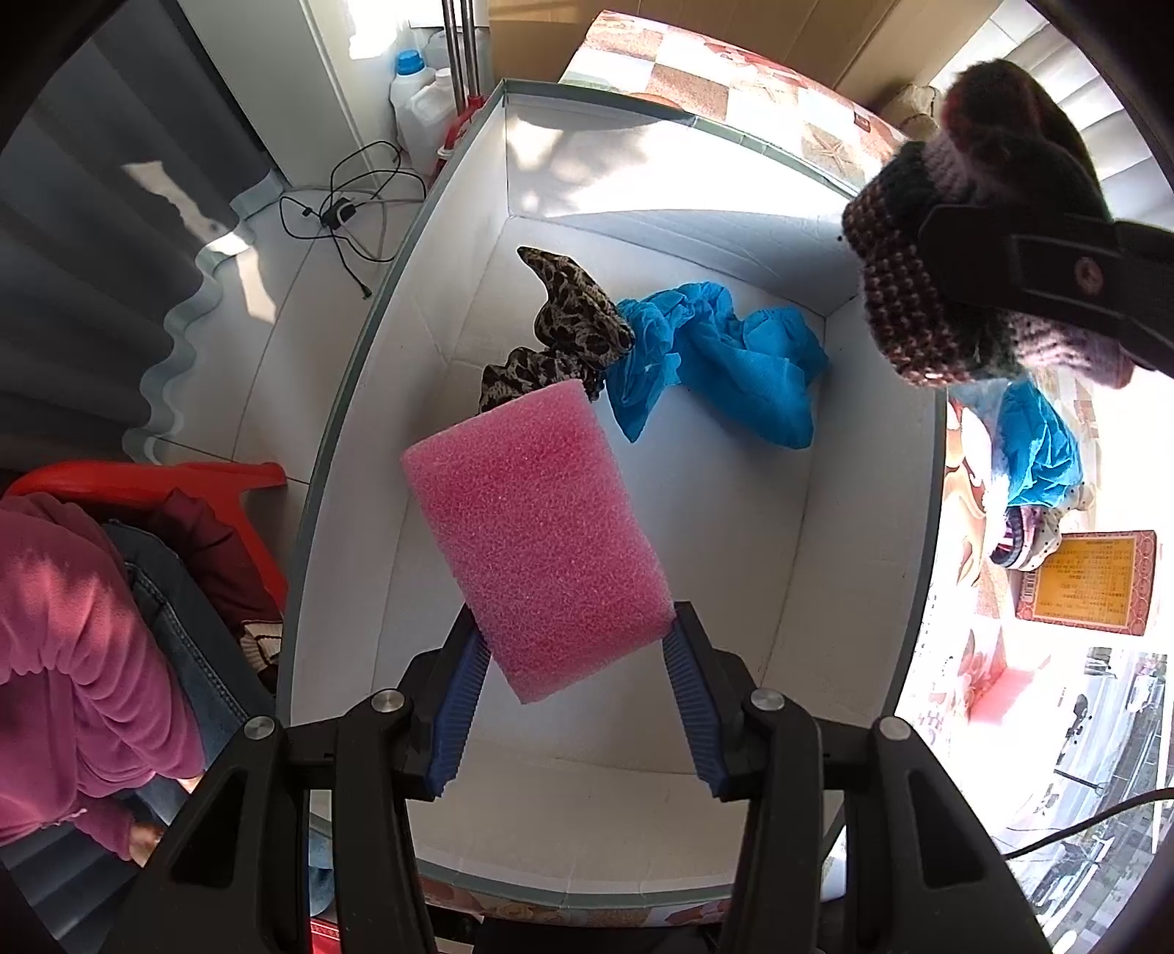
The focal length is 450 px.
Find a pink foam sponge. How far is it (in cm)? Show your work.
Pixel: (519, 492)
Opposite edges: (485, 412), (603, 666)
Span in the image = √((603 − 485)² + (666 − 412)²) = 280 px
Real span ≈ 6.7 cm
Distance = focal length × real span ÷ span in the image = 450 × 6.7 ÷ 280 = 10.8 cm
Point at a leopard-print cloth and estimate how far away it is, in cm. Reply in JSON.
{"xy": [585, 336], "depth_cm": 16.2}
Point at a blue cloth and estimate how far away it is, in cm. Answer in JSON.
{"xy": [752, 369], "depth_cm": 17.6}
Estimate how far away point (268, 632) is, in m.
0.41
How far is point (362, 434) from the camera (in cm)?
12.9
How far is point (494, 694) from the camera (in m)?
0.20
